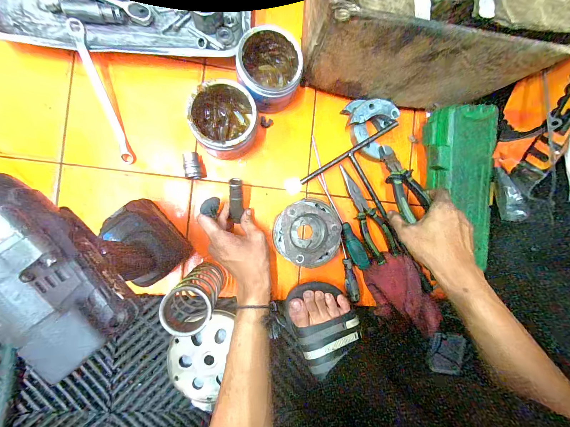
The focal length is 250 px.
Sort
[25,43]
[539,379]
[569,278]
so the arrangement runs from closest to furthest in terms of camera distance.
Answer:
1. [539,379]
2. [569,278]
3. [25,43]

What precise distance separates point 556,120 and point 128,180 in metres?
0.632

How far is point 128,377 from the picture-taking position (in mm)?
418

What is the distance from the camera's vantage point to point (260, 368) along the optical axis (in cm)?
31.6

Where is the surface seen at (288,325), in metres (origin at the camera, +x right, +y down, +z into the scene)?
(0.007, 0.197, 0.446)

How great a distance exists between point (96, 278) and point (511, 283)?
1.849 ft

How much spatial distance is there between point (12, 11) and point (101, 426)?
0.655 metres

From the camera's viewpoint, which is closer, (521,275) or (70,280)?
(70,280)

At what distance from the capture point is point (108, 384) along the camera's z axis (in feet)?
1.348

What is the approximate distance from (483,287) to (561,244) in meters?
0.145

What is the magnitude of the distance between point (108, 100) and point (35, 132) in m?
0.125

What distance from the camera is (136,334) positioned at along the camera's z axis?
423mm

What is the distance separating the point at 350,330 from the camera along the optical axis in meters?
0.412

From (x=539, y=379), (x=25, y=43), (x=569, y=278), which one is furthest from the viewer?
(x=25, y=43)

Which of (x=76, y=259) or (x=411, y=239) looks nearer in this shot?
(x=76, y=259)

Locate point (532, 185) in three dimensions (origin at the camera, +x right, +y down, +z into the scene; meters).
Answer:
(0.363, -0.042, 0.372)

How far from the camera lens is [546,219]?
361mm

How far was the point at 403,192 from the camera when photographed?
1.355ft

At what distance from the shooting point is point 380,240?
47.9 cm

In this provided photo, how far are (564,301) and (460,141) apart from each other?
10.47 inches

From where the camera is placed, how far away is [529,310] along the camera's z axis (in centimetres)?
39.5

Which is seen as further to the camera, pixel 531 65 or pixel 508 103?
pixel 508 103

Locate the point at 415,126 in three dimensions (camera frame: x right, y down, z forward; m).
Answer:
(0.255, -0.170, 0.498)
